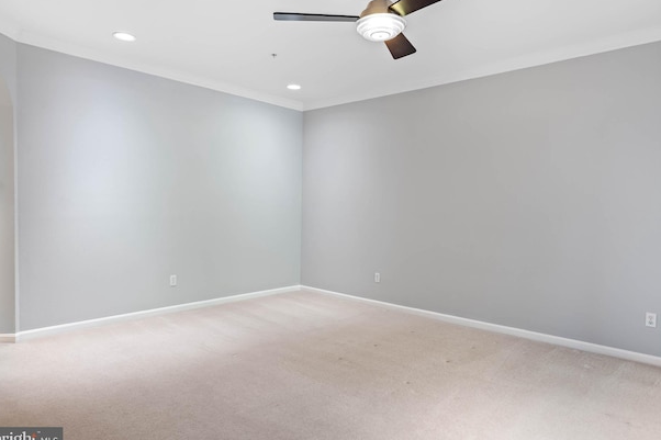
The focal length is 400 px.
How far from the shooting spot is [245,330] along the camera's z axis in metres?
3.95

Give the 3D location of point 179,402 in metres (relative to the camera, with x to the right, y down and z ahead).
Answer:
(-0.94, 1.14, 2.51)

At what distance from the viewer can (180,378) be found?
2.86 m

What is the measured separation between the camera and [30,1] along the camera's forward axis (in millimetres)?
2929

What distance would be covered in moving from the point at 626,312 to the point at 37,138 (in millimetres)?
5315

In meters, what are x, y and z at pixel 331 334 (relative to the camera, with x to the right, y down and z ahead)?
(0.01, 1.11, 3.88)

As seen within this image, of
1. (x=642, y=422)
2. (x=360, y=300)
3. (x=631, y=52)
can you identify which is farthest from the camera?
(x=360, y=300)

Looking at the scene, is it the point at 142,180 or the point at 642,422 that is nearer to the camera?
the point at 642,422

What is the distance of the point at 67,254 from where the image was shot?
3.81 m

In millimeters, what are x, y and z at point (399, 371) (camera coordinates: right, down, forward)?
(521, 1147, 3012)

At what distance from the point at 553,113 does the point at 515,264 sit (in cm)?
147

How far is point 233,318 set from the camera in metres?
4.37

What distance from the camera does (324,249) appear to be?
5.61 metres

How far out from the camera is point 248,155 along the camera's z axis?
522 cm

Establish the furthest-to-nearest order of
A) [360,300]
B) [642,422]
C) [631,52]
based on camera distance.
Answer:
1. [360,300]
2. [631,52]
3. [642,422]

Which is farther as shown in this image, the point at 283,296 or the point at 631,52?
the point at 283,296

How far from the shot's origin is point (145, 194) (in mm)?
4312

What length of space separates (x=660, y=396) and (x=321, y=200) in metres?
4.09

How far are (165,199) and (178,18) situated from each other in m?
2.02

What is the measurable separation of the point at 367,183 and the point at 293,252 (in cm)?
155

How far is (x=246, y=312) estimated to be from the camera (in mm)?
4636

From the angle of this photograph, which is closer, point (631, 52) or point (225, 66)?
point (631, 52)

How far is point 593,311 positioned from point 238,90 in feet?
14.8
